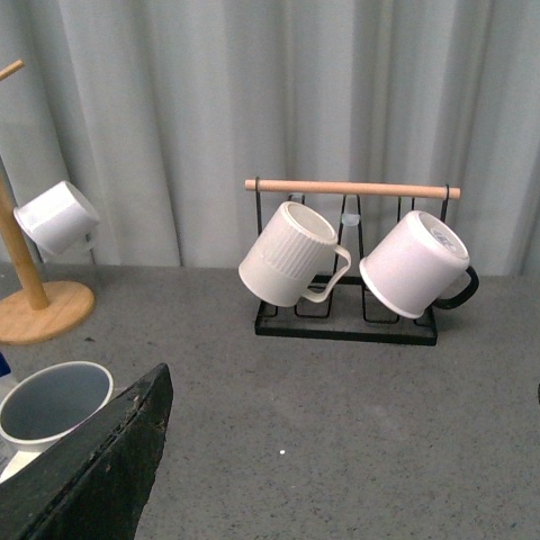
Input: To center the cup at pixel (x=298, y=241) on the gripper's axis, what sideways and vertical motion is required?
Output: left by 0.021 meters, down by 0.135 meters
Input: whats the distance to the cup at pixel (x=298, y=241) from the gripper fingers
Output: 0.375 meters
